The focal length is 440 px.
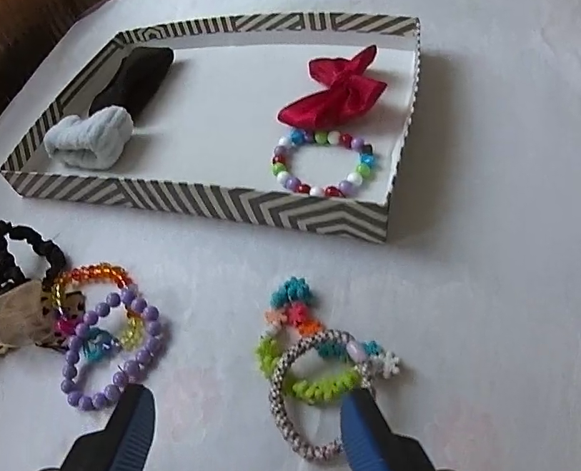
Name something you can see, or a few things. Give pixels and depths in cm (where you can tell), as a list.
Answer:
- striped tray (206, 198): 26.9 cm
- pale blue scrunchie (92, 138): 31.4 cm
- grey woven band (299, 403)
- black band (135, 78)
- red bow (334, 92): 31.8 cm
- mixed bead bracelet (324, 163)

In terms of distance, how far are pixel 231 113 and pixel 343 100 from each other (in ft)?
0.328

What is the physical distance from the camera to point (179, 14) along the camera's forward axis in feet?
1.554

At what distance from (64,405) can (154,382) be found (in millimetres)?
63

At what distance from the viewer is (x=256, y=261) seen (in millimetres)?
265

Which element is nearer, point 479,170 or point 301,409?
point 301,409

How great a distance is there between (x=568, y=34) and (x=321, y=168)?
0.332 m

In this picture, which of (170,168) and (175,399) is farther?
(170,168)

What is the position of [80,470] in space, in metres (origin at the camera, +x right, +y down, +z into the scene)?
(-0.042, 0.048, 0.072)

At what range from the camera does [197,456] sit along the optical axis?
0.654ft

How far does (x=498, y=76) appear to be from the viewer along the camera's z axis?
0.341m

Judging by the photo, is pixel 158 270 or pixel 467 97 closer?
pixel 158 270

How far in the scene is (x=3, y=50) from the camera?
54.7cm

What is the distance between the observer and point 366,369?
0.196 m

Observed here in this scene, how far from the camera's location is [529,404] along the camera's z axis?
7.38 inches

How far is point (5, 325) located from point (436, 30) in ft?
1.481

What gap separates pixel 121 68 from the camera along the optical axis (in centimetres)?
39.4

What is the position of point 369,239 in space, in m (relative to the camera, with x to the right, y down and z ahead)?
(0.046, 0.002, 0.255)
